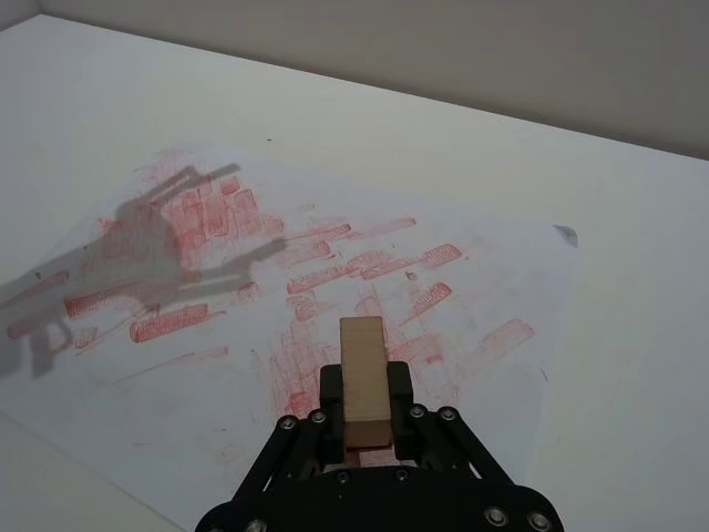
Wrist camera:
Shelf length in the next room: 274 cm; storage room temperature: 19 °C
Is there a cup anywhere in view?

No

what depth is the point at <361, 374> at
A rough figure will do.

163 millimetres.

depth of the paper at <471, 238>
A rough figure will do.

243 millimetres.

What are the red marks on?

A sheet of white paper

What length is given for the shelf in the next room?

The shelf's length is given as 274 cm.

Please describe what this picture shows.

A black gripper holds a wooden block over white paper covered in red marks, with a shadow falling across the left side.

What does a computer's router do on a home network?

It passes data between the devices at home and the internet.

